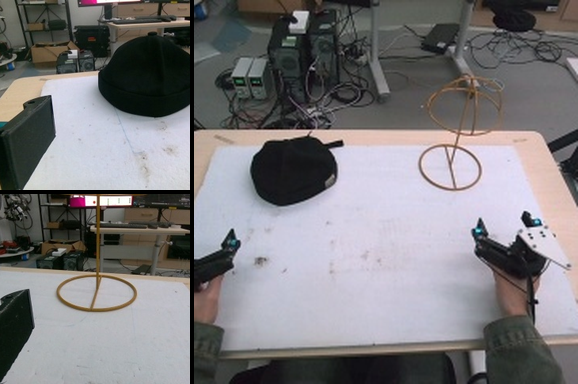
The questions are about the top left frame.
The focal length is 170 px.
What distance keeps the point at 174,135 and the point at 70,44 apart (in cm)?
254.6

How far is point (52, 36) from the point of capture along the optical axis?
9.743ft

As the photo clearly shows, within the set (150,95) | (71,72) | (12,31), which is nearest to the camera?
(150,95)

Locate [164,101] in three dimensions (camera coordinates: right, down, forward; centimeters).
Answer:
(10.2, 1.0, 24.2)

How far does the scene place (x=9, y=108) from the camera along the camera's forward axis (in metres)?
0.349

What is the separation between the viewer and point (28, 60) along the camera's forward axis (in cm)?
289.2

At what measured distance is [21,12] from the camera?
110.47 inches

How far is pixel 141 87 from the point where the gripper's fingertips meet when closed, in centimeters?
15.2

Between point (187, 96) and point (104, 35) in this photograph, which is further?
point (104, 35)

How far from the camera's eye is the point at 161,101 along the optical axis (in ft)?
0.793

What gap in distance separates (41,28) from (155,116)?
2.816 meters

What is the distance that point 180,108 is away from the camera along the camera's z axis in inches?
10.24

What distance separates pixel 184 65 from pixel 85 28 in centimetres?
254.1

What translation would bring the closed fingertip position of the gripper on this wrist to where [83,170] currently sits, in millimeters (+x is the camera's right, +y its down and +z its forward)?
(-34, 73, 74)

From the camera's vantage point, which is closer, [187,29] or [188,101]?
[188,101]

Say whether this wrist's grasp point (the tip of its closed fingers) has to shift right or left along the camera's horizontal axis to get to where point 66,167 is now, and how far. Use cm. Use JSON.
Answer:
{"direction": "left", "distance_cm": 5.2}

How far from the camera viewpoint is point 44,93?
1.199 feet

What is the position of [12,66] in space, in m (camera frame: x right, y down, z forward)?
(-1.145, -0.405, 2.536)

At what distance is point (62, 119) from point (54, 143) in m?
0.054

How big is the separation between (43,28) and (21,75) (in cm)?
86.6

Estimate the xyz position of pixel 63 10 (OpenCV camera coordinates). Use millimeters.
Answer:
(-505, -1386, 2885)

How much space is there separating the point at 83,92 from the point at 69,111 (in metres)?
0.070

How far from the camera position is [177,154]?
0.189 metres

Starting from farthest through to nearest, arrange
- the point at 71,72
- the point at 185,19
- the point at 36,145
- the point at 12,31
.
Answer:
the point at 12,31 > the point at 185,19 > the point at 71,72 > the point at 36,145

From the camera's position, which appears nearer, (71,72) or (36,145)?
(36,145)

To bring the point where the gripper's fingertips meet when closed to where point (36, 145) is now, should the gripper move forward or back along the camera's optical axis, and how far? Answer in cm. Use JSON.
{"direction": "back", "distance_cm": 3.2}

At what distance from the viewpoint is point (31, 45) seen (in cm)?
295.0
